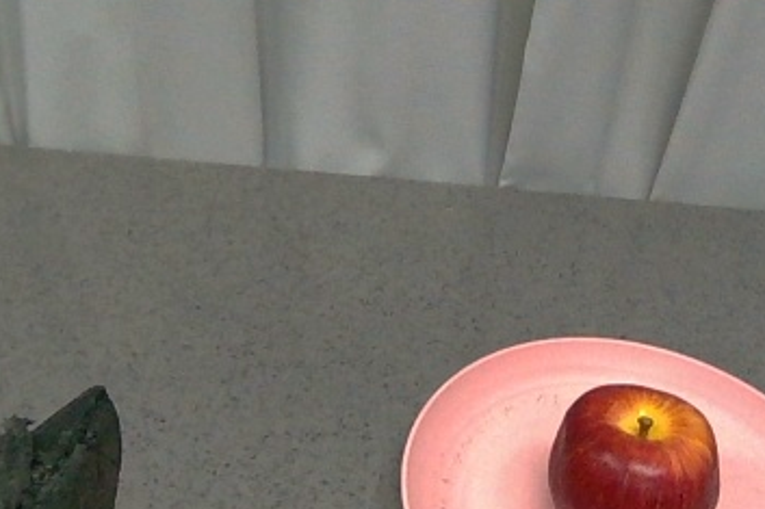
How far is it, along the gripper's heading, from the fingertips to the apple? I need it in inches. About 7.7 inches
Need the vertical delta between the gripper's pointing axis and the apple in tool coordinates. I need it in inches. 7.8 inches down
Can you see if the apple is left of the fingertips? No
